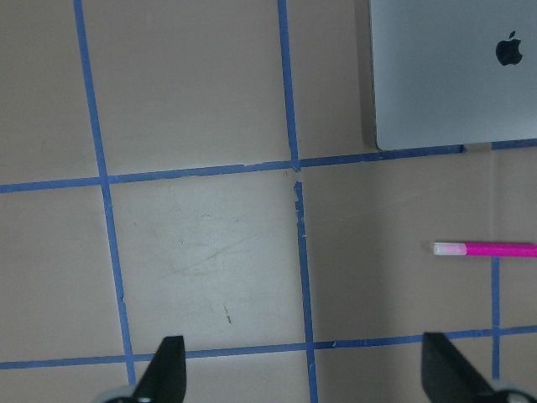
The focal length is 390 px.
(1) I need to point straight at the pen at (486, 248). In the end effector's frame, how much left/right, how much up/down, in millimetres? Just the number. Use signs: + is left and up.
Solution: (-251, -35)
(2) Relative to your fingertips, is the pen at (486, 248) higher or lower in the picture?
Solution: higher
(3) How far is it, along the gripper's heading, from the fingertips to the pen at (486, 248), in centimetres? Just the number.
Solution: 32.0
